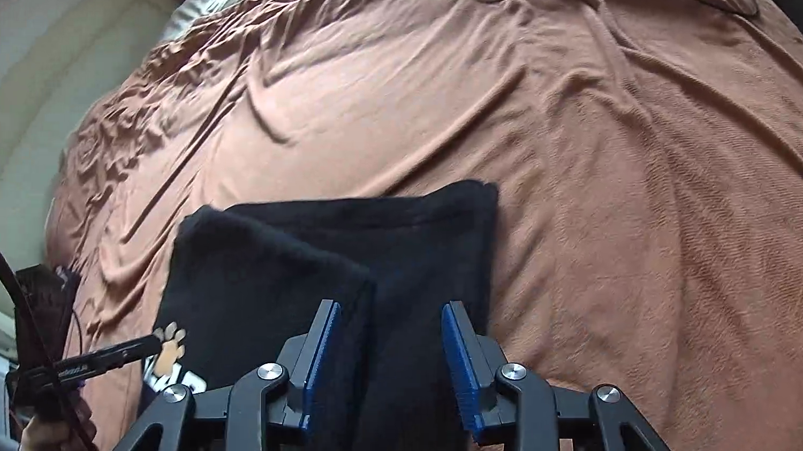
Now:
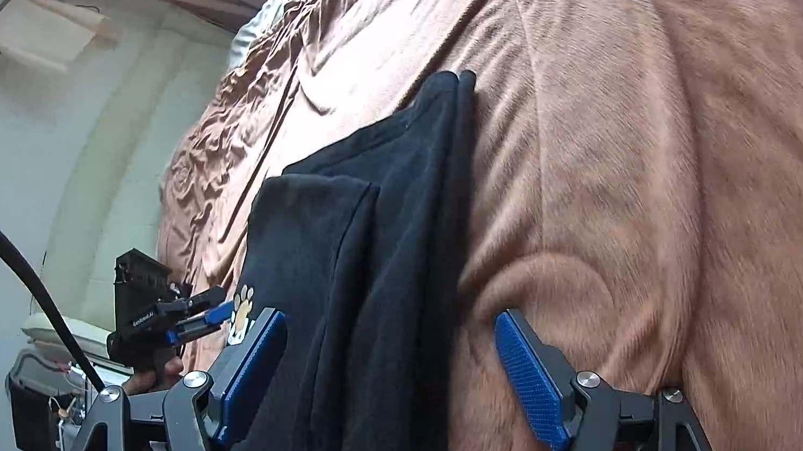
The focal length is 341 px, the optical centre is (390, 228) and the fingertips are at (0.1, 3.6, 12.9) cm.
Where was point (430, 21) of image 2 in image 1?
[432, 89]
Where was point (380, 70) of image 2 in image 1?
[361, 121]
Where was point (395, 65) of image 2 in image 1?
[382, 123]
